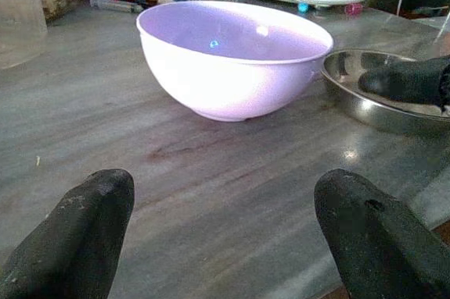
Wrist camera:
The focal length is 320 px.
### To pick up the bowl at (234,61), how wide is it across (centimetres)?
10.9 cm

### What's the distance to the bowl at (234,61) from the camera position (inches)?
6.9 in

